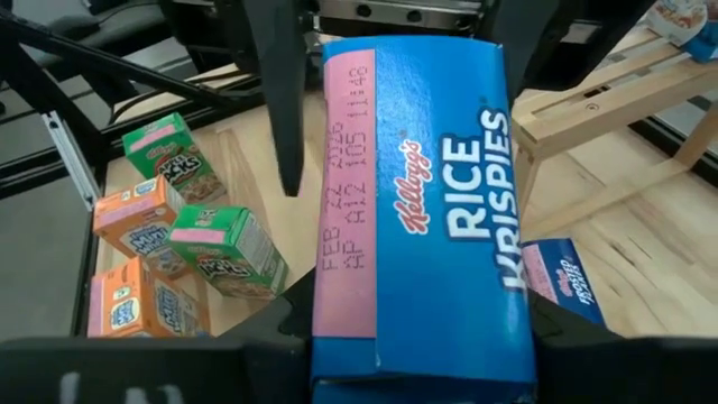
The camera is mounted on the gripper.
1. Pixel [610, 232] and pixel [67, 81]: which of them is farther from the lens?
Pixel [67, 81]
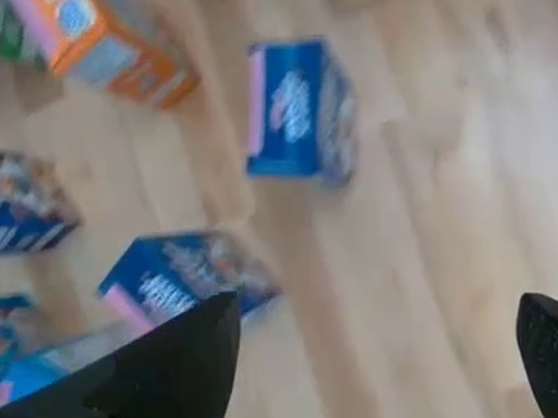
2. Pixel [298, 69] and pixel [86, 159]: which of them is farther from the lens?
Pixel [86, 159]
